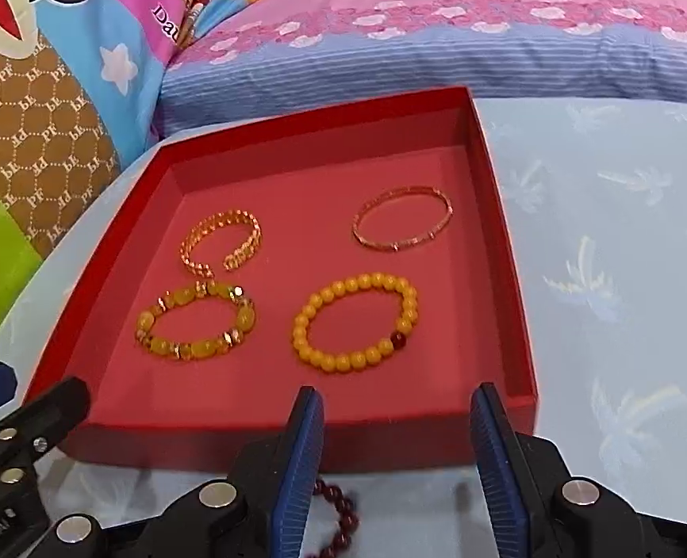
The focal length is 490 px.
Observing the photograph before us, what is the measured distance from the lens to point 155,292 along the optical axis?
0.313m

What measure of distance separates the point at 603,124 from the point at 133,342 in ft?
1.186

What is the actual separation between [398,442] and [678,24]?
492 mm

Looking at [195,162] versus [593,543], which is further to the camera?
[195,162]

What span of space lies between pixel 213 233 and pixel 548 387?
245 mm

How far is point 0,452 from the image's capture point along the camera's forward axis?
0.116m

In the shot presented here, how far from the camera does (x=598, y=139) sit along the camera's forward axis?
1.010 ft

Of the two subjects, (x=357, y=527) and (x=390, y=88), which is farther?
(x=390, y=88)

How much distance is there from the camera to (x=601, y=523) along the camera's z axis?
6.4 cm

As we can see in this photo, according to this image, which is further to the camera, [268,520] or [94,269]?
[94,269]

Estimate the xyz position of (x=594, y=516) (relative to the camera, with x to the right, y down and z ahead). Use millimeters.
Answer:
(40, 39, 66)

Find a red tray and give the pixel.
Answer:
(503, 254)

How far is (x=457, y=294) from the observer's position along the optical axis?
0.810 feet

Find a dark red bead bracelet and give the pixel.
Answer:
[342, 519]

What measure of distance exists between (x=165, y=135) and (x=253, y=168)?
0.275 m

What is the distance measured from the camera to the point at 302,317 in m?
0.258

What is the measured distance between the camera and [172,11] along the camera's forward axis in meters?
0.566

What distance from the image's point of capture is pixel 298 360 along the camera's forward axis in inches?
9.68

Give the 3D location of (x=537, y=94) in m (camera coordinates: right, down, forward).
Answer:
(0.172, -0.168, 0.398)
